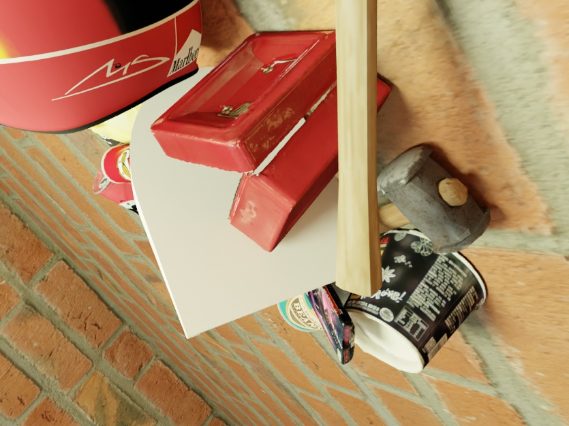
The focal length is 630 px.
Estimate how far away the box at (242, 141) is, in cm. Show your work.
Edge pixels: (190, 163), (333, 31)
Actual size ≈ 17.3 cm
Size in pixels = √((333 - 190)² + (163 - 31)²) = 195 px
Depth = focal length · actual size / size in pixels = 630 · 17.3 / 195 = 55.9 cm
